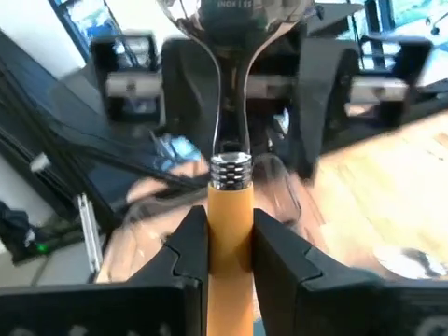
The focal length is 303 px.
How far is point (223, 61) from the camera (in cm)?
8.7
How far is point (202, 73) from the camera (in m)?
0.153
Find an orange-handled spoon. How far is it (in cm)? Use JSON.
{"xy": [231, 219], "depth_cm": 9.0}
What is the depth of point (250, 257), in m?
0.091
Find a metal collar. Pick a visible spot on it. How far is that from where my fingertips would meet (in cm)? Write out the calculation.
Where the fingertips would meet: pixel (235, 219), depth ≈ 10.9 cm
Metal collar: pixel (231, 168), depth ≈ 8.9 cm
Ahead = object depth − fingertip depth = 8.9 − 10.9 = -2.0 cm
Right of the fingertips ≈ -0.3 cm
Down from the fingertips ≈ -1.8 cm
Straight-line distance = √(ahead² + right² + down²) = √((-2.0)² + (-0.3)² + (-1.8)²) = 2.7 cm
